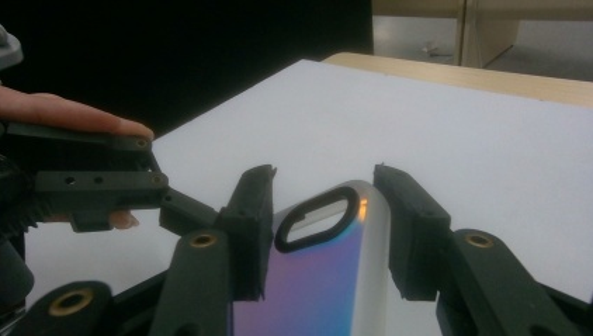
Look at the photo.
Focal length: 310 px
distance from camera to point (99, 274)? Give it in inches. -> approximately 10.9 in
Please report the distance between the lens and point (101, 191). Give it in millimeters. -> approximately 127 mm
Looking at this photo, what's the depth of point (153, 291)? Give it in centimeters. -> approximately 6.7 cm
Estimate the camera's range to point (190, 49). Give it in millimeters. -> approximately 959 mm
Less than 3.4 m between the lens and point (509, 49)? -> yep
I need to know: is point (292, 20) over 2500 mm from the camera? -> nope
